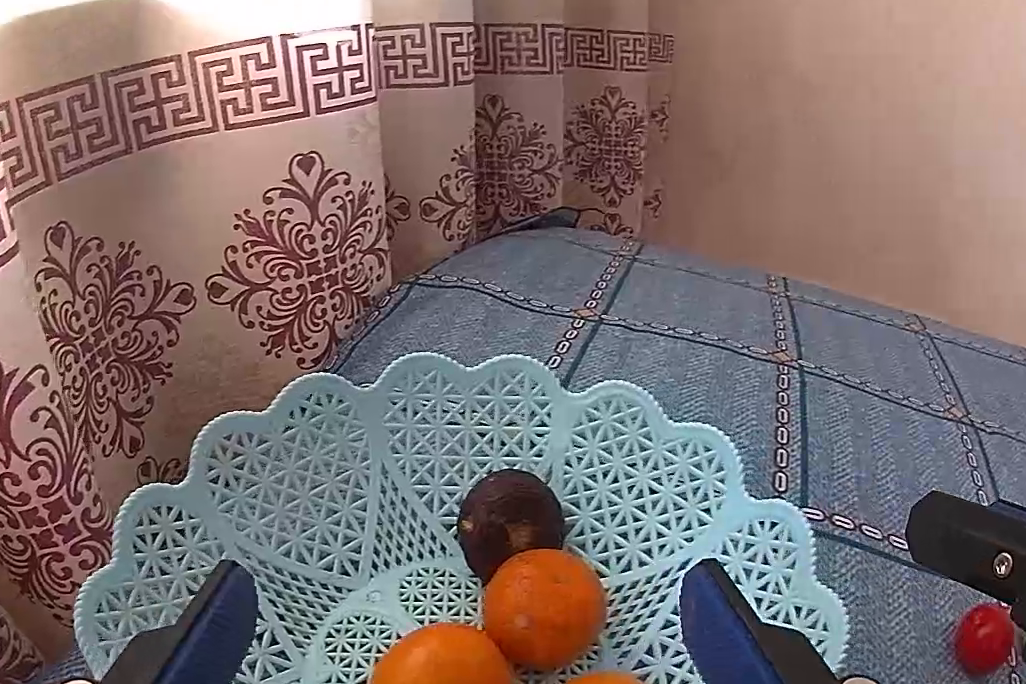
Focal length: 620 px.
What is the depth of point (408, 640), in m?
0.168
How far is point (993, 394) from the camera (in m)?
0.319
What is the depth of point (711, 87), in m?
0.904
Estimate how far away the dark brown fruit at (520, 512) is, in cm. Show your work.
Actual size ≈ 3.8 cm
Edge pixels: (458, 542), (556, 496)
Size in the image = √((556 - 458)² + (542 - 496)²) = 108 px
Depth = focal length · actual size / size in the image = 620 · 3.8 / 108 = 21.8 cm
